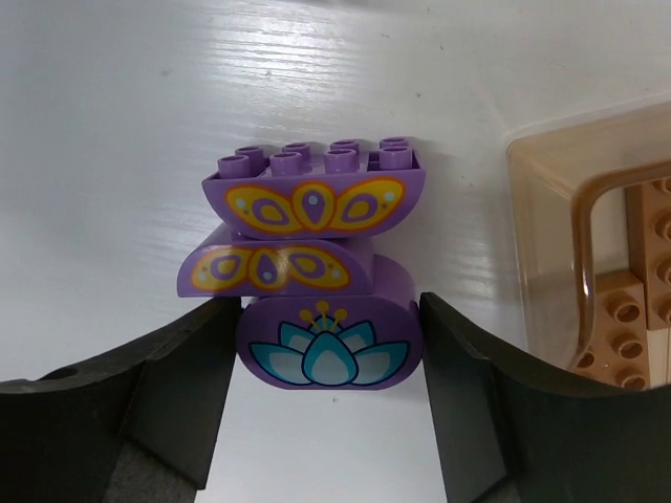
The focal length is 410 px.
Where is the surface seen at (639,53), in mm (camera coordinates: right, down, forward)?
(88, -58, 121)

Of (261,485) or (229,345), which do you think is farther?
(261,485)

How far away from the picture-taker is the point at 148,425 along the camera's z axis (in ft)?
0.263

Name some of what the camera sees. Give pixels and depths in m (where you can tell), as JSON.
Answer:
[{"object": "amber bin", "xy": [545, 199]}, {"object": "table", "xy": [115, 115], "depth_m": 0.142}]

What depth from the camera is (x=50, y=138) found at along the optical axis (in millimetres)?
147

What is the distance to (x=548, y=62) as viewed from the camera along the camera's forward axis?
0.124 m

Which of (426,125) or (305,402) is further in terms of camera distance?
(305,402)

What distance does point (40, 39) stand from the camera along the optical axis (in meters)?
0.134

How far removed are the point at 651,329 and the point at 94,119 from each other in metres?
0.208

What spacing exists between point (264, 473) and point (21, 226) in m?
0.158

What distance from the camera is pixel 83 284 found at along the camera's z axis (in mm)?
171

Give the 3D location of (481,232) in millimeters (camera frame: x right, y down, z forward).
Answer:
(49, -6, 147)

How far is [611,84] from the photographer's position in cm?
12.5

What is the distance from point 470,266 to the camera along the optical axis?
0.501 feet

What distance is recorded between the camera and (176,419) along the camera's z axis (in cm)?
9.3

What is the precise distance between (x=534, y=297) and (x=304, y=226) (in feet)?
0.308

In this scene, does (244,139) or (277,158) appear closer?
(277,158)

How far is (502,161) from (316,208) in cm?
6.7
